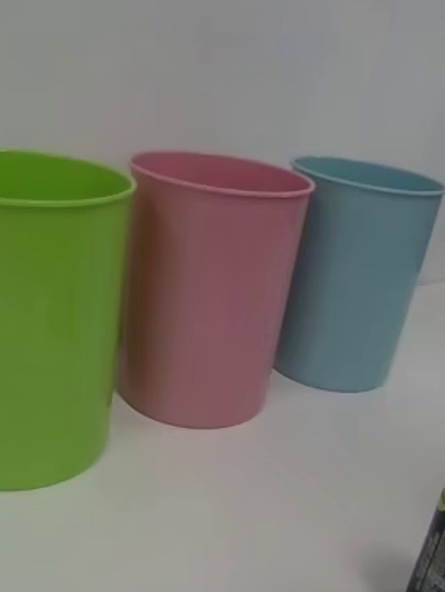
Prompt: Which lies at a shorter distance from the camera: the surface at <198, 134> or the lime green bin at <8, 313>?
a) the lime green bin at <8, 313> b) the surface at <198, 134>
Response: a) the lime green bin at <8, 313>

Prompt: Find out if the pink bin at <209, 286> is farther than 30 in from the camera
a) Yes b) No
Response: b) No

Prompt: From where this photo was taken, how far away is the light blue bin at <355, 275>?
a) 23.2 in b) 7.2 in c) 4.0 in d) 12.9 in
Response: a) 23.2 in

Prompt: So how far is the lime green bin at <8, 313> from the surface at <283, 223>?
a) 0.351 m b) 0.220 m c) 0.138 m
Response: b) 0.220 m

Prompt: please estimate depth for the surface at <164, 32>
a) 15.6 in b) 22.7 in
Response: b) 22.7 in

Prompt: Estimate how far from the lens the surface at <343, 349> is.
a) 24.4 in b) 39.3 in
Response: a) 24.4 in

